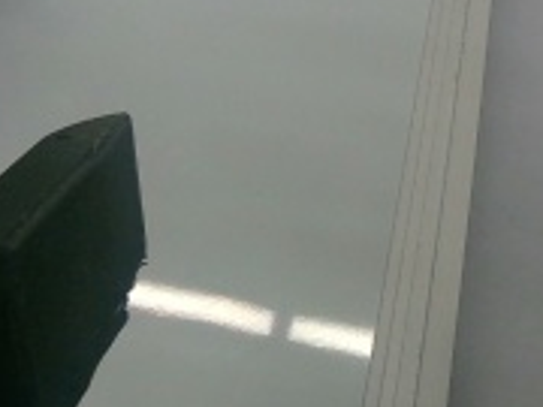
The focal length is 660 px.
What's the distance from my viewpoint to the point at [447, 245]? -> 6.0 in.
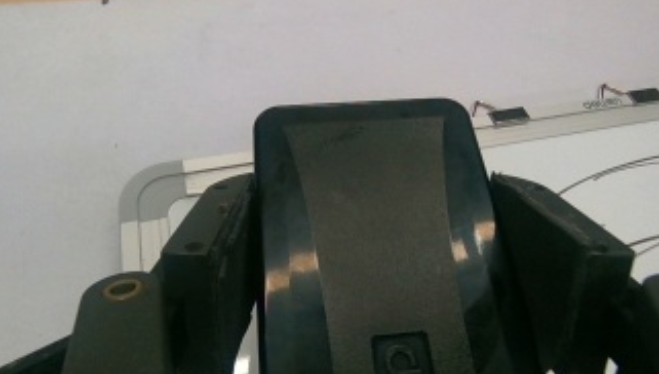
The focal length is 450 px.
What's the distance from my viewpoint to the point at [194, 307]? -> 2.6 in.
